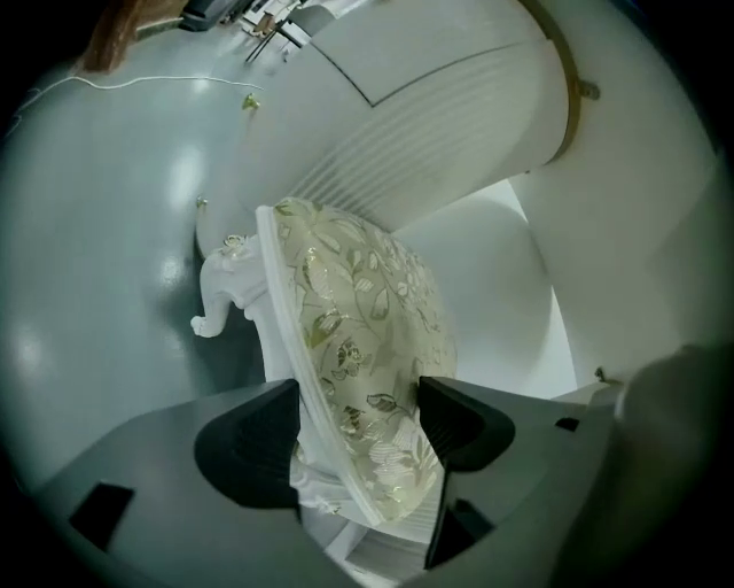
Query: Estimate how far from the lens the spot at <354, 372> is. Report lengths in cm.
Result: 7.5 cm
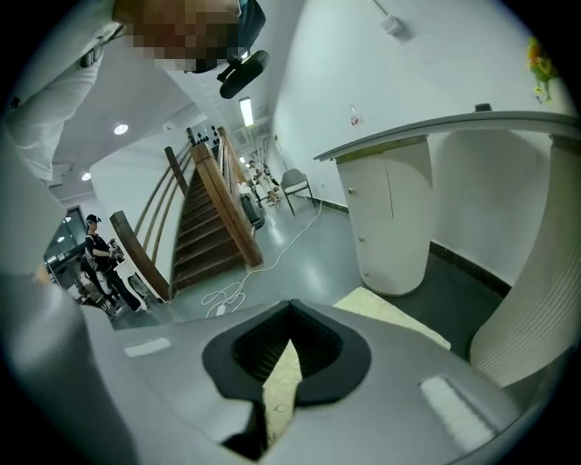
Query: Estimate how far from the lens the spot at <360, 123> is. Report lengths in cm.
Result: 55.0 cm
